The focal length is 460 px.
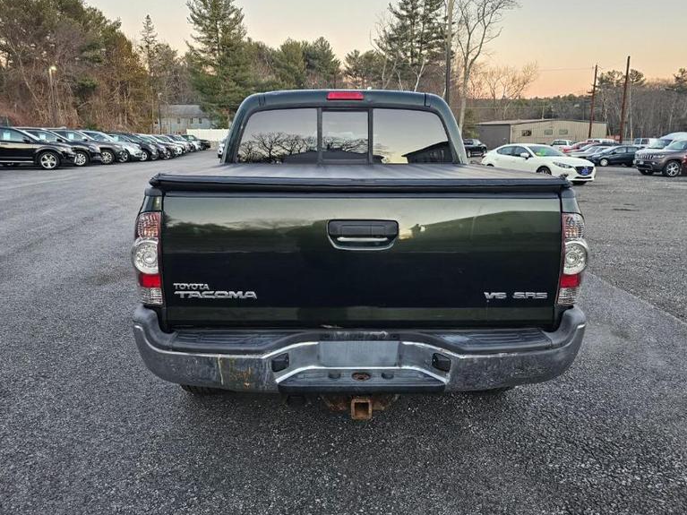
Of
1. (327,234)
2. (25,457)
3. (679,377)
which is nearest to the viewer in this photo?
(327,234)

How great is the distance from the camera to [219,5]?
61.5 meters

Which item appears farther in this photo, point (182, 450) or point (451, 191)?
point (182, 450)

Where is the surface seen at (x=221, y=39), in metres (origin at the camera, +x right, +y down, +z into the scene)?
(-16.75, -29.94, 61.61)

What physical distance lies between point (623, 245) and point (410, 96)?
5872 millimetres

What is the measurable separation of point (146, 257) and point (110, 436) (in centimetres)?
123

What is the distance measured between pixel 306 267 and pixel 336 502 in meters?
1.11

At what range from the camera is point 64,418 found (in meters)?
2.73

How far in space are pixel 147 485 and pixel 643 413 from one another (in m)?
2.94

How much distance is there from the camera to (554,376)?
7.23ft

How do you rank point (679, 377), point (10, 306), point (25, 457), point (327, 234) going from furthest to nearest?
point (10, 306) > point (679, 377) > point (25, 457) > point (327, 234)

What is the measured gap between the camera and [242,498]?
2151 mm

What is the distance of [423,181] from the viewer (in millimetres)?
2025

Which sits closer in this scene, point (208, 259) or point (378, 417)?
point (208, 259)

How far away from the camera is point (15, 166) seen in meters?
20.4

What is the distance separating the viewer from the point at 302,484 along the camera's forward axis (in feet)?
7.38

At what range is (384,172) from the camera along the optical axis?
265 centimetres

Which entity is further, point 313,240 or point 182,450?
point 182,450

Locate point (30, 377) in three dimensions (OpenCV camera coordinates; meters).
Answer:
(-2.23, 0.85, 3.20)

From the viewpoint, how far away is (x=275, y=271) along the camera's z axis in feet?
6.70

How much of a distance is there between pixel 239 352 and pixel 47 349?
2546 mm

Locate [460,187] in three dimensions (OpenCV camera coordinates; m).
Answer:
(0.52, -0.31, 2.03)

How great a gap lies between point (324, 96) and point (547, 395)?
2743mm
